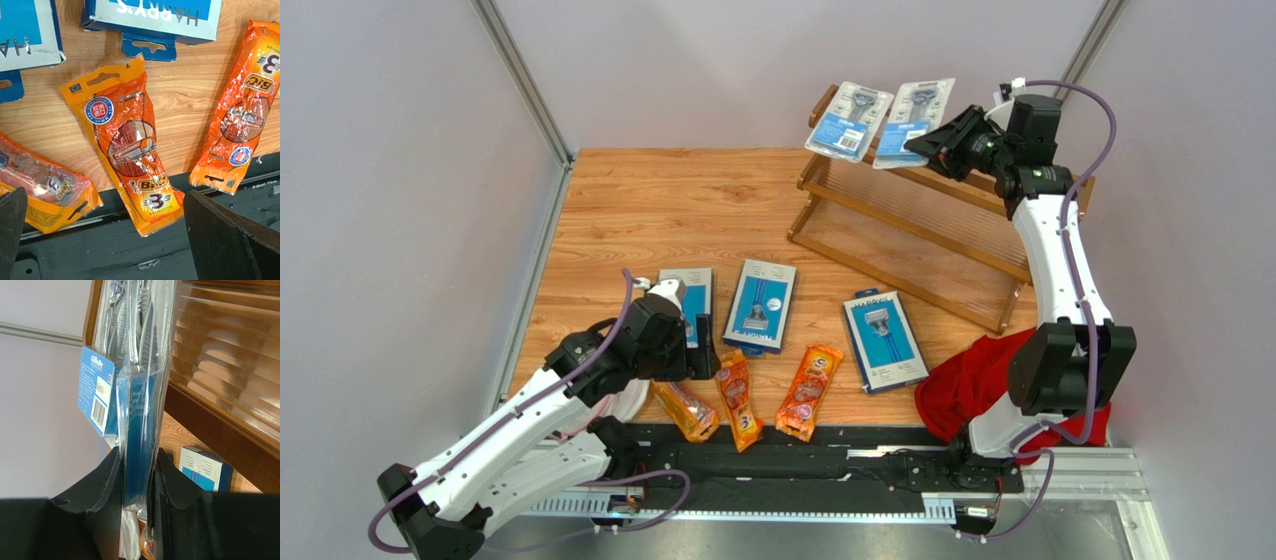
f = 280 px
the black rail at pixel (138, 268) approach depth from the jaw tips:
34 mm
